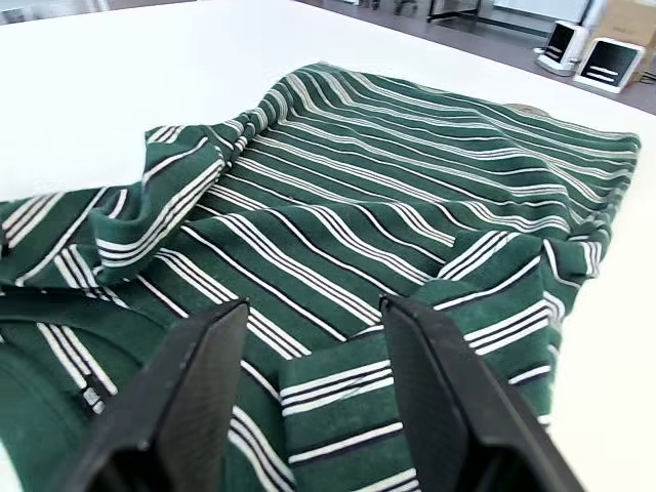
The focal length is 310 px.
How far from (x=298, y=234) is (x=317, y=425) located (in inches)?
3.90

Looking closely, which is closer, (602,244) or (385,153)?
(602,244)

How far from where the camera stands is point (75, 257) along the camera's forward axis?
5.86 inches

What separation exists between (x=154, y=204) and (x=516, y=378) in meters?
0.183

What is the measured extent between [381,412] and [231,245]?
0.112 m

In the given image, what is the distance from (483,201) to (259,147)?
18.1 centimetres

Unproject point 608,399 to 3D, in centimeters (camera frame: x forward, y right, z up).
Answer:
(14.3, 13.1, -6.1)

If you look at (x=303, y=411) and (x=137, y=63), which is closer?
(x=303, y=411)

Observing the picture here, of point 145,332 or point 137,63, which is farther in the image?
point 137,63

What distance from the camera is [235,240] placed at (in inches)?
6.75

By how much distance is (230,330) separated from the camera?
0.084m

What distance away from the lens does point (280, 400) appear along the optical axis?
4.96 inches

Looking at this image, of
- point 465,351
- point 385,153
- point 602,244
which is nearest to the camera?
point 465,351

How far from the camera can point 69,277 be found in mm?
146

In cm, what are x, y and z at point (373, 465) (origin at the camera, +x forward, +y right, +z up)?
(11.2, 1.7, -7.1)

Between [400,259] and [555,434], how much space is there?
0.104 meters

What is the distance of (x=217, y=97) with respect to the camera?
31.0cm

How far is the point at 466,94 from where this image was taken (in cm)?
37.0

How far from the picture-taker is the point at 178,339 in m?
0.069

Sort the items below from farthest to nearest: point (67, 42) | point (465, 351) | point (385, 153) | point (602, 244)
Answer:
point (67, 42)
point (385, 153)
point (602, 244)
point (465, 351)

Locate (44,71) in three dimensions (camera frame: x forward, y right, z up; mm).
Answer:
(336, -311, 216)

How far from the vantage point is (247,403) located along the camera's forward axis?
124 mm

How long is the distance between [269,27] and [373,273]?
48.7 cm
